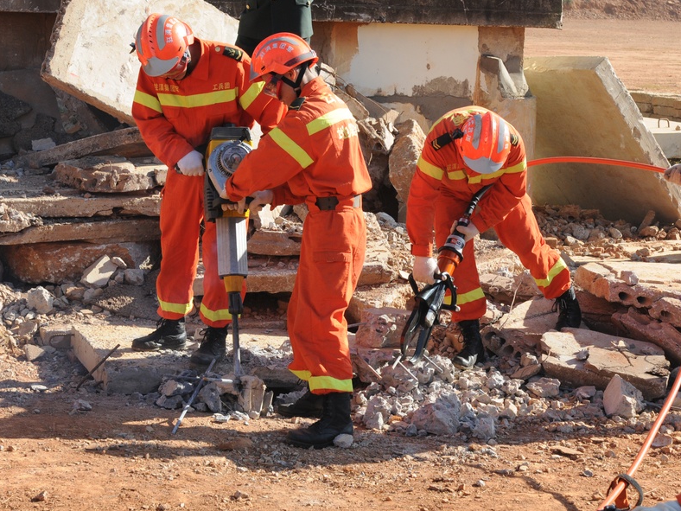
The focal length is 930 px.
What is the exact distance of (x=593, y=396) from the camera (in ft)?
18.3

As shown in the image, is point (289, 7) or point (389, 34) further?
point (389, 34)

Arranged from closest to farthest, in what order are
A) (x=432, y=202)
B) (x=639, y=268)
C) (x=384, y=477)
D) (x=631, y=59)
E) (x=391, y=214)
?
(x=384, y=477) < (x=432, y=202) < (x=639, y=268) < (x=391, y=214) < (x=631, y=59)

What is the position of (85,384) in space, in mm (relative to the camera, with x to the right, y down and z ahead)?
(-1546, 779, 5611)

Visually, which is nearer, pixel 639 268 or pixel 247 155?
pixel 247 155

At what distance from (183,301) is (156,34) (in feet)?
5.23

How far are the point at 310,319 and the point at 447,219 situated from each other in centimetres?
151

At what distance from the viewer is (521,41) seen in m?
9.00

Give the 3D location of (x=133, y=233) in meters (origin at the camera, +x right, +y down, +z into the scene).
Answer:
(-1.57, -0.16, 7.02)

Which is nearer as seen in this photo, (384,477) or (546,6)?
(384,477)

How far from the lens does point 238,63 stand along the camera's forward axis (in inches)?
209

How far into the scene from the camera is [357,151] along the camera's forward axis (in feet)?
15.3

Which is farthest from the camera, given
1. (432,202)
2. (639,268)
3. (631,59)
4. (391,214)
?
(631,59)

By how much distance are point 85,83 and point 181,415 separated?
296 cm

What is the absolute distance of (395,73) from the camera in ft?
28.8

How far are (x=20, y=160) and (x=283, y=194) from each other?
3557 millimetres

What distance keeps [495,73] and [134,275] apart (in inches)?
160

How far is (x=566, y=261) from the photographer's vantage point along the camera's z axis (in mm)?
7835

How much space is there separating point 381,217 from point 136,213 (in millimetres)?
2142

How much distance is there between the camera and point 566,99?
355 inches

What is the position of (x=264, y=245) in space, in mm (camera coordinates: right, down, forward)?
(-556, -70, 6824)

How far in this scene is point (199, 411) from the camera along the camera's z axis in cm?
518

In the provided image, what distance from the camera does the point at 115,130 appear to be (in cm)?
710
